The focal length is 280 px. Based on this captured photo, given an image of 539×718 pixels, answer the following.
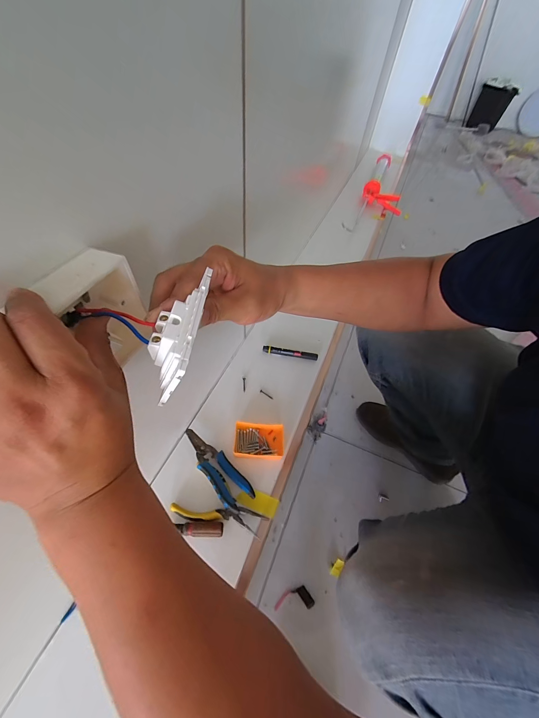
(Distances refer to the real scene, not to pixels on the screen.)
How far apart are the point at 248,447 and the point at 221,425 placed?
0.07m

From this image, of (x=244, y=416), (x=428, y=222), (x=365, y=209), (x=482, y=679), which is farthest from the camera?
(x=428, y=222)

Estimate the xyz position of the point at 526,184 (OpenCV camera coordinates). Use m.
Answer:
(1.193, -0.808, 1.314)

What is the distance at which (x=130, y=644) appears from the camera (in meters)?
0.15

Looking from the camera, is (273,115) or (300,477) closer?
(300,477)

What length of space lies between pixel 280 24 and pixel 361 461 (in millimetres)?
1174

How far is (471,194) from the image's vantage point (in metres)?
1.34

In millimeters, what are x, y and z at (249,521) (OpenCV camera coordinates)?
(-33, 266, 466)

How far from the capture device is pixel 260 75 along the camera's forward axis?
1.04 m

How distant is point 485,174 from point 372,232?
3.102 ft

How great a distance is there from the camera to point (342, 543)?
0.62 m

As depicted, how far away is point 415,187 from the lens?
134.3cm

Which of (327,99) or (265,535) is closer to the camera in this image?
(265,535)

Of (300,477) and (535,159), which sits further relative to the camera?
(535,159)

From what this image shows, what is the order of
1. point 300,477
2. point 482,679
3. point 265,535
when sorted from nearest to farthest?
point 482,679 → point 265,535 → point 300,477

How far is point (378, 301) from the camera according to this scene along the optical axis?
0.34 meters

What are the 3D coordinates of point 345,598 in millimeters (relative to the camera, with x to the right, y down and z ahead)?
(80, 252, 299)

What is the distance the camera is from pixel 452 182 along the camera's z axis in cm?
138.4

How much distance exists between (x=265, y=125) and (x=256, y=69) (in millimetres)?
342

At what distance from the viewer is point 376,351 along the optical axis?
48.6cm

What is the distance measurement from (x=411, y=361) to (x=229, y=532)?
1.305 ft

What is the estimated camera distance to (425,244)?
1251 mm

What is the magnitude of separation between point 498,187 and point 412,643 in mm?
1796
